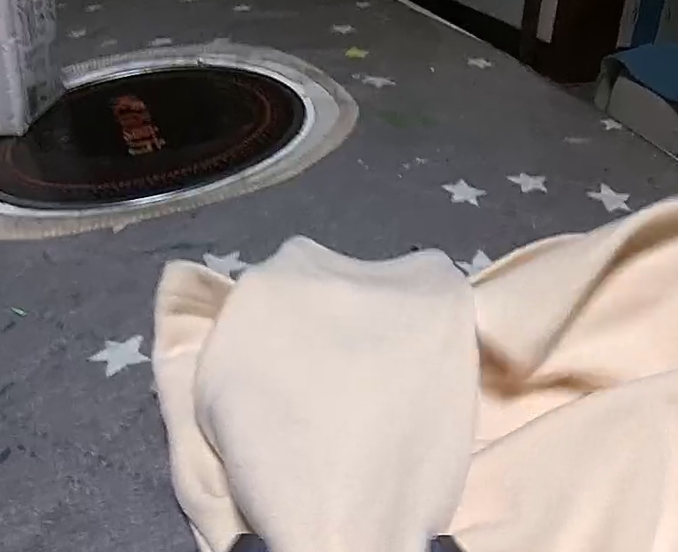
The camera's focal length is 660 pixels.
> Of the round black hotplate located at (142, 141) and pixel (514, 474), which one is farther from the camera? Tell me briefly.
The round black hotplate located at (142, 141) is farther.
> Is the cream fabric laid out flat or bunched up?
It is bunched up, with loose folds and raised parts.
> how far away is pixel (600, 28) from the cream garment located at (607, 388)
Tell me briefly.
That's roughly 260.4 centimetres.
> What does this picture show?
A piece of cream fabric lies rumpled on a grey surface patterned with white stars, with a dark round panel with reddish markings set in a pale ring behind it.
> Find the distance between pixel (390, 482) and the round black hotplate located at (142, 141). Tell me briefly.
It's about 32.7 centimetres.
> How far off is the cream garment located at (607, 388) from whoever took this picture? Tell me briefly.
20.6 centimetres from the camera.
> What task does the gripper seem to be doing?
It seems to be handling a piece of soft cloth, perhaps to fold or straighten it.
